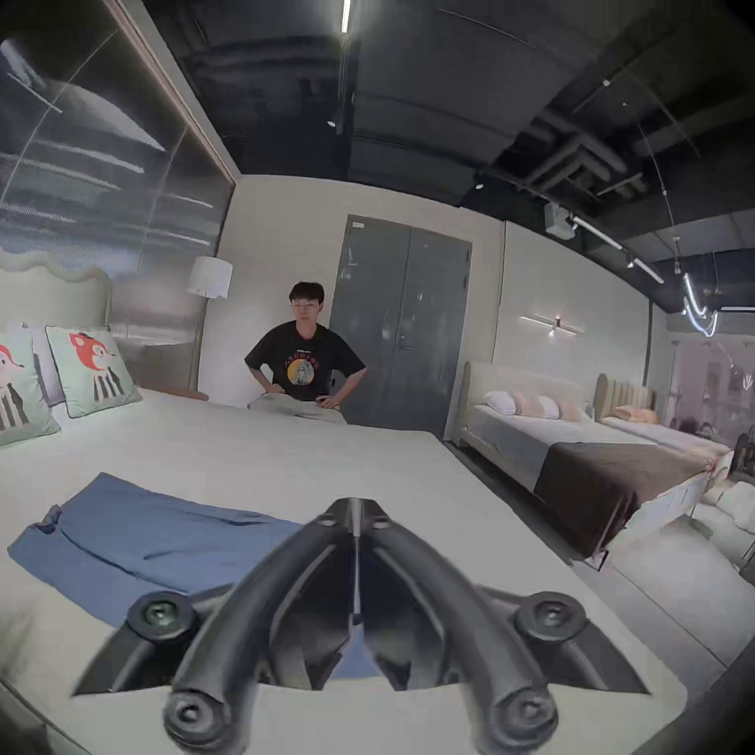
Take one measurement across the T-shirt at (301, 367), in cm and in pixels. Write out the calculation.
Real size ≈ 44.8 cm
Endpoints: (285, 390), (328, 329)
Size in the image = √((328 − 285)² + (390 − 329)²) = 75 px
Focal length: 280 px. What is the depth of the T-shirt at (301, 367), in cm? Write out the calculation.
Depth = focal length × real size ÷ size in the image = 280 × 44.8 ÷ 75 = 167.3 cm
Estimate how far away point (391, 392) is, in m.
2.974
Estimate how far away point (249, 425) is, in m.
1.061
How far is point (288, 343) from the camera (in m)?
1.592
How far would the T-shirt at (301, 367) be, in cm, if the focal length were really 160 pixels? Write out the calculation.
Depth = focal length × real size ÷ size in the image = 160 × 44.8 ÷ 75 = 95.6 cm
